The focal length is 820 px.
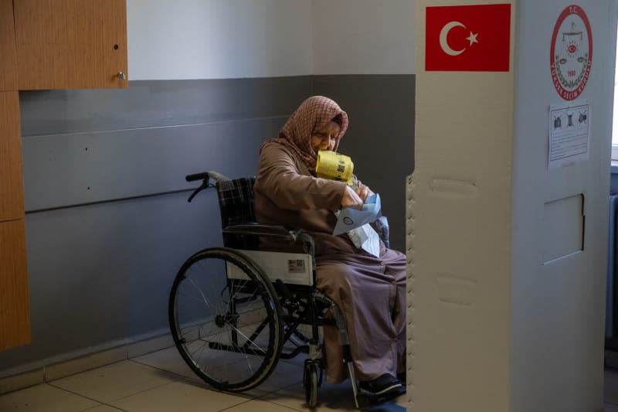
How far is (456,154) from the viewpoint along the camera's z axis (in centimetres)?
180

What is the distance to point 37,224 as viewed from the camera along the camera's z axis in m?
3.33

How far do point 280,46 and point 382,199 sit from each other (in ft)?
3.16

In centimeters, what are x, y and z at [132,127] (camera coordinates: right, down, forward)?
(-78, -35, 363)

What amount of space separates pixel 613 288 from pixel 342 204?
1.27 m

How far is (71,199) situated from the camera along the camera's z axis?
11.2 ft

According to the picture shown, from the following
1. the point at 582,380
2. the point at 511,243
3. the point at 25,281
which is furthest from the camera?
the point at 25,281

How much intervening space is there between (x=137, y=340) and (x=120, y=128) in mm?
976

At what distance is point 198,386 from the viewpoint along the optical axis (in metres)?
3.38

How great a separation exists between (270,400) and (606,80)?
1807 millimetres

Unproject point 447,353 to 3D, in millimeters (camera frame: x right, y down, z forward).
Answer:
(318, 339, 1882)

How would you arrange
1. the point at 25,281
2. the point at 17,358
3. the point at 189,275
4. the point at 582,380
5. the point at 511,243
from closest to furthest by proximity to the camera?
the point at 511,243 < the point at 582,380 < the point at 25,281 < the point at 17,358 < the point at 189,275

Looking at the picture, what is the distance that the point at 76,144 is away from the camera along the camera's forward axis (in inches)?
135

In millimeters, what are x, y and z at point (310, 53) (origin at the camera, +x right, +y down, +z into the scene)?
(6, -833, 4484)

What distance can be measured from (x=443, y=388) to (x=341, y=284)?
1146mm

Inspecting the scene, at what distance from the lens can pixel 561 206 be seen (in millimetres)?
1976

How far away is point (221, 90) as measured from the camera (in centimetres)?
401

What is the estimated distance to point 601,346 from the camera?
2.22 m

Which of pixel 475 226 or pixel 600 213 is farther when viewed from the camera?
pixel 600 213

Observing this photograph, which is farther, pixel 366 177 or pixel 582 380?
pixel 366 177

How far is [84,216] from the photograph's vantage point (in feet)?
11.5

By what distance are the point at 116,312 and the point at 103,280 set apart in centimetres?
17

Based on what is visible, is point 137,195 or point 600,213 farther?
point 137,195
